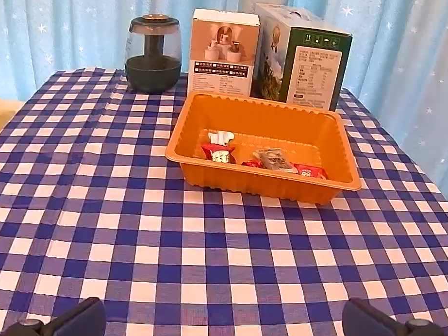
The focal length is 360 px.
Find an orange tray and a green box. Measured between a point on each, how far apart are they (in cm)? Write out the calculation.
Orange tray: at (311, 136), depth ~ 64.2 cm
Green box: at (303, 53), depth ~ 61.0 cm
Gap in the image plane ~ 15.5 cm
Depth gap = 64.2 - 61.0 = 3.2 cm
Straight-line distance = sqrt(gap in the image plane**2 + depth gap**2) = sqrt(15.5**2 + 3.2**2) = 15.8 cm
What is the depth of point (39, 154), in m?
0.551
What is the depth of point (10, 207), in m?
0.455
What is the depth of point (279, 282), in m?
0.422
